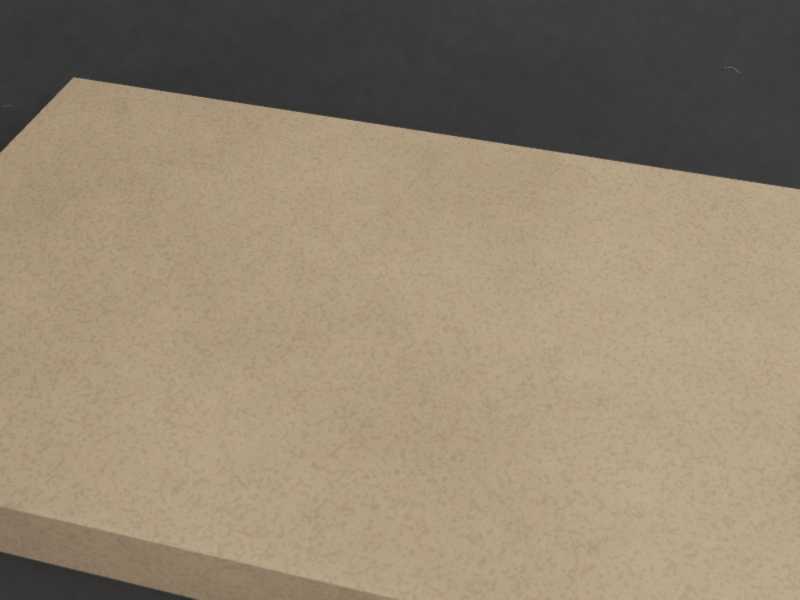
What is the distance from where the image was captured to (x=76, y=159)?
0.236 m

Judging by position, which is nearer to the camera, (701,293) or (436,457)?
(436,457)

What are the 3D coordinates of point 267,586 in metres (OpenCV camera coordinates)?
(-0.024, 0.051, 0.159)

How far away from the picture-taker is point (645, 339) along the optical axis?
0.194 meters

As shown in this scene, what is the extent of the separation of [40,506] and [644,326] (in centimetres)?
12.9

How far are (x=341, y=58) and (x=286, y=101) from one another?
0.111ft

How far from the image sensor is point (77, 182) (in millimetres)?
229

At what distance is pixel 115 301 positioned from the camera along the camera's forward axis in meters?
0.198

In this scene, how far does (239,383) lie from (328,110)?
136mm

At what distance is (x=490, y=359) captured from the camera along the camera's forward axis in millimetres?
189

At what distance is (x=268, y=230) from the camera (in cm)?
21.7

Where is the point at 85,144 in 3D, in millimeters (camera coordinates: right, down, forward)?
(-85, -42, 241)

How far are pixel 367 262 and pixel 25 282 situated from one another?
0.078 meters

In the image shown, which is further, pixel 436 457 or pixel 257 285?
pixel 257 285

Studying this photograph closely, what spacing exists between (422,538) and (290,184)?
0.108 metres

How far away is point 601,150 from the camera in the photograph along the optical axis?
0.280 meters

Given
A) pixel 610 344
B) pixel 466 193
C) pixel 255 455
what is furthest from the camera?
pixel 466 193

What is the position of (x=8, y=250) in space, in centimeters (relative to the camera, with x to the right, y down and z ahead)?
(-9.2, -1.2, 21.0)

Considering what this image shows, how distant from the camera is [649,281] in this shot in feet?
0.682

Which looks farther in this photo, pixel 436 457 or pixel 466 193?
pixel 466 193

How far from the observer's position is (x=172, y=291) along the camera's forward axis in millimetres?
201

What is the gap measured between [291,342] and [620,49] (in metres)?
0.199

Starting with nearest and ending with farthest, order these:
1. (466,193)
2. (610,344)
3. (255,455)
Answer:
(255,455) → (610,344) → (466,193)
